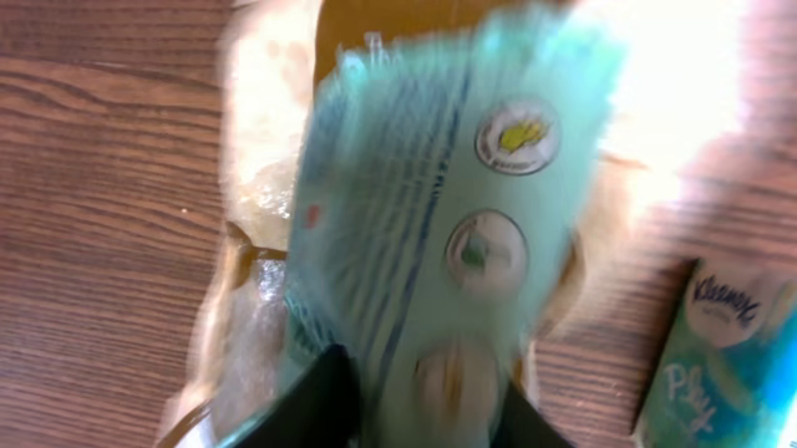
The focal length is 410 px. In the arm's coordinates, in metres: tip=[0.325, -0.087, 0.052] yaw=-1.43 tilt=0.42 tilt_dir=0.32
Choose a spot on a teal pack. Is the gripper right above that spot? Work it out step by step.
Teal pack: pixel (457, 123)
Going straight down, the gripper lands at: (395, 367)
Error right in the picture: about 0.015 m
Error up in the picture: about 0.064 m
Picture right, in the arm's axes = (cos(yaw), sin(yaw)) = (cos(-1.43), sin(-1.43)) = (0.140, -0.990)
Picture up, in the arm's axes = (-sin(yaw), cos(yaw)) = (0.990, 0.140)
Move = error right * picture right + error up * picture up = 0.015 * (0.140, -0.990) + 0.064 * (0.990, 0.140) = (0.065, -0.006) m
Goal = tip + move = (0.325, -0.087) + (0.065, -0.006) = (0.390, -0.093) m
Length of the move = sqrt(0.065^2 + (-0.006)^2) = 0.065 m
Lined up (within 0.02 m)? 0.065 >= 0.02, so no
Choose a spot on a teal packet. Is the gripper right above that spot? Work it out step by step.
Teal packet: pixel (720, 402)
Going straight down, the gripper lands at: (395, 367)
Error right in the picture: about 0.089 m
Error up in the picture: about -0.016 m
Picture right, in the arm's axes = (cos(yaw), sin(yaw)) = (cos(-1.43), sin(-1.43)) = (0.140, -0.990)
Picture up, in the arm's axes = (-sin(yaw), cos(yaw)) = (0.990, 0.140)
Move = error right * picture right + error up * picture up = 0.089 * (0.140, -0.990) + (-0.016) * (0.990, 0.140) = (-0.003, -0.090) m
Goal = tip + move = (0.325, -0.087) + (-0.003, -0.090) = (0.322, -0.177) m
Length of the move = sqrt((-0.003)^2 + (-0.090)^2) = 0.090 m
Lined up (within 0.02 m)? 0.090 >= 0.02, so no
